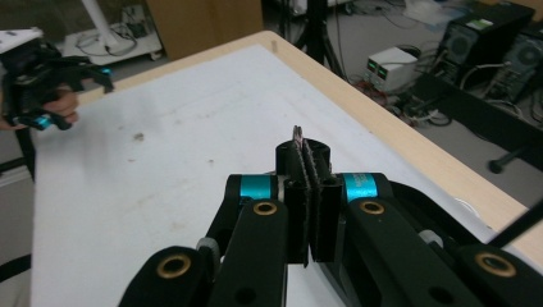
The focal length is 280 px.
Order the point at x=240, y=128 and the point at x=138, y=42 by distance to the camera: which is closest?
the point at x=240, y=128
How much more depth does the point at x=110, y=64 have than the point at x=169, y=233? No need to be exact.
1.61 m
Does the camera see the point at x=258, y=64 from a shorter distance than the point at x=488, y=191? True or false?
false
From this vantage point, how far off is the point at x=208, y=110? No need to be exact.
0.53 m
